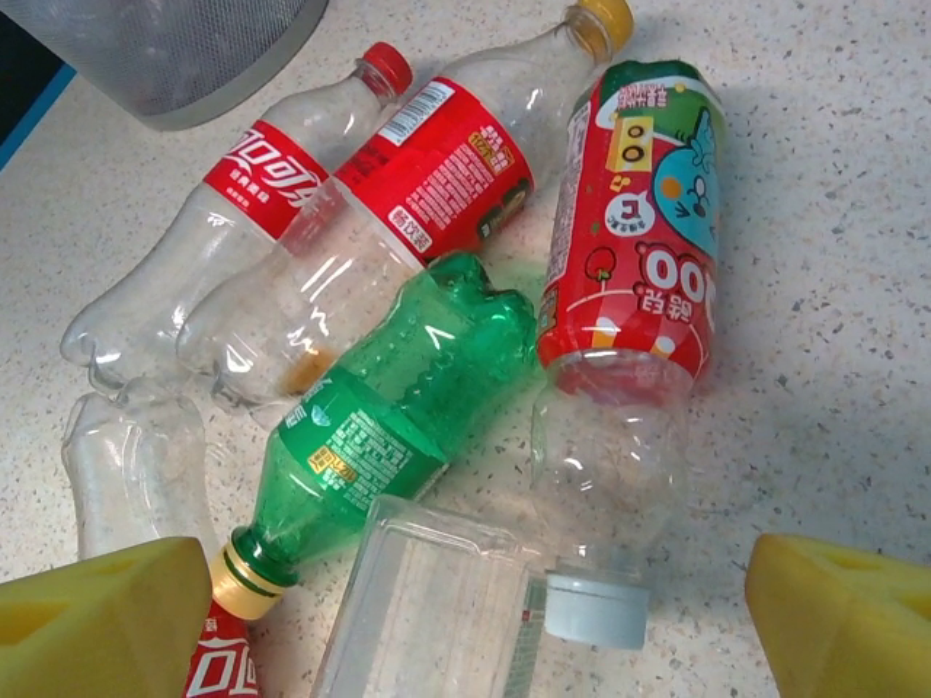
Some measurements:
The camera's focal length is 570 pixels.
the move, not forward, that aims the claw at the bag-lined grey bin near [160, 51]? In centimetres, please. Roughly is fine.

21 left, 9 up

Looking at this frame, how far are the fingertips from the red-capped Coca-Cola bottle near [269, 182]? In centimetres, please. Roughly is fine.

25

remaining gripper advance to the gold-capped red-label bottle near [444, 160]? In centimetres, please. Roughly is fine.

18

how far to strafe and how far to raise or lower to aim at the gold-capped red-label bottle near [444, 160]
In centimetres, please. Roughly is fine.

1 left, 4 up

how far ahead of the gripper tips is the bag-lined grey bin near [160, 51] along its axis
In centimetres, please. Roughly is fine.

37

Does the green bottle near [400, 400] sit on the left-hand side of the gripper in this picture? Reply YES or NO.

YES

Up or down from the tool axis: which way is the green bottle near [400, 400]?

down

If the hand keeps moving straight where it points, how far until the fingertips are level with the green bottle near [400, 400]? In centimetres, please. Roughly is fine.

11

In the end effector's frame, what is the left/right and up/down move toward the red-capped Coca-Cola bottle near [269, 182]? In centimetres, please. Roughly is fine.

10 left, 2 up

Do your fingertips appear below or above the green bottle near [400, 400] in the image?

below

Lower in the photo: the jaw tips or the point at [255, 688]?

the point at [255, 688]

